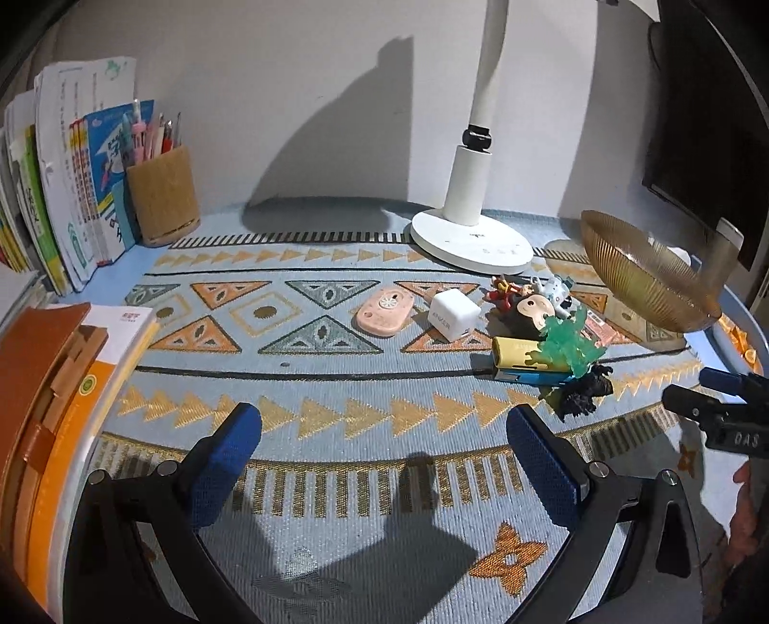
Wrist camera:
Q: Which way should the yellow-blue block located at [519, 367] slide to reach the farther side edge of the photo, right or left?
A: left
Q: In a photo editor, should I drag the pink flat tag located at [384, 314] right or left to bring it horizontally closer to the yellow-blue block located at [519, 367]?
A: right
